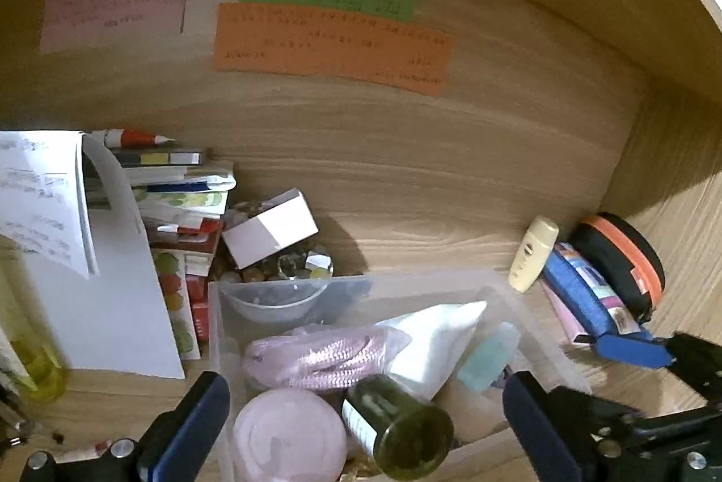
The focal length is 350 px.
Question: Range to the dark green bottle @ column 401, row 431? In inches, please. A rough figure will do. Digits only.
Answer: 5

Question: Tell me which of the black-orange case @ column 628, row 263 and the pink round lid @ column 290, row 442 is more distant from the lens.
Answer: black-orange case

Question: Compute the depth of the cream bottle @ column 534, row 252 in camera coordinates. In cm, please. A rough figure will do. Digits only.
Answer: 39

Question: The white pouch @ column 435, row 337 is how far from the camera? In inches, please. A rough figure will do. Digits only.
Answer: 8

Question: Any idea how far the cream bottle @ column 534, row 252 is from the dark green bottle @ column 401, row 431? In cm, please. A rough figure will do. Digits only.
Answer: 33

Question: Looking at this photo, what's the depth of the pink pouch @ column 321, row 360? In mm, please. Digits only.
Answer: 183

